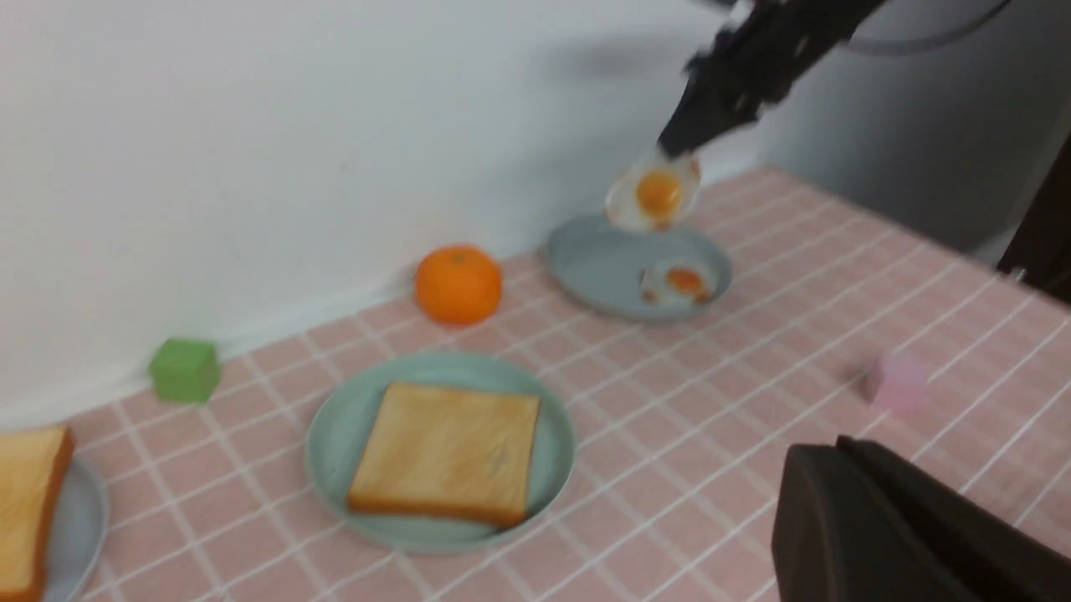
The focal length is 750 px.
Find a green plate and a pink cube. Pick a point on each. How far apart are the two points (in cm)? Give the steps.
Green plate: pixel (422, 533), depth: about 49.9 cm
Pink cube: pixel (898, 377), depth: about 64.3 cm
Difference across the image: about 39.1 cm
Depth difference = 64.3 - 49.9 = 14.4 cm
Total distance = sqrt(difference across the image^2 + depth difference^2) = sqrt(39.1^2 + 14.4^2) = 41.7 cm
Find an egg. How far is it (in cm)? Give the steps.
Pixel: (653, 191)
Opposite edges: (612, 188), (696, 197)
Apparent span = sqrt((696 - 612)^2 + (197 - 188)^2) = 84 px
Real span: about 6.9 cm
Depth = focal length * real span / apparent span = 750 * 6.9 / 84 = 61.6 cm
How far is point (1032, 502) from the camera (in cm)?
57.7
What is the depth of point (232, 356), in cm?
63.5
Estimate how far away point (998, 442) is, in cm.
63.1
